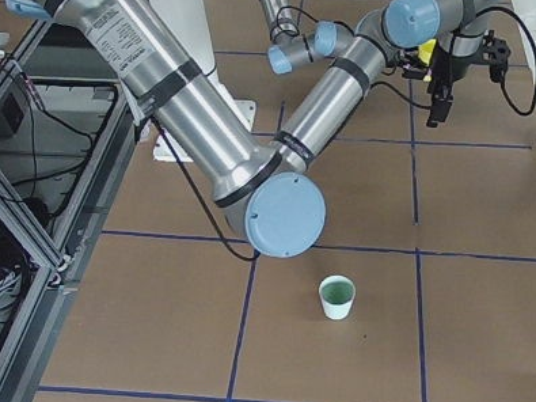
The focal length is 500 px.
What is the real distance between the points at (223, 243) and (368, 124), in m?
0.596
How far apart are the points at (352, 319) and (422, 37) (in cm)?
60.6
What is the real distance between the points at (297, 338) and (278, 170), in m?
0.521
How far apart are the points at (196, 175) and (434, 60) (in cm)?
74.3
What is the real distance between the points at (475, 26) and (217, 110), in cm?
46.7
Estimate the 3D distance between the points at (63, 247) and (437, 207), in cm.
168.3
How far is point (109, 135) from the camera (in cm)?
255.5
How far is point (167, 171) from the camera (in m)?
1.394
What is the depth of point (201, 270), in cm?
120.8
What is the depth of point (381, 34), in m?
0.848
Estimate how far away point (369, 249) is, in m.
1.238
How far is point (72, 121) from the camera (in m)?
2.581
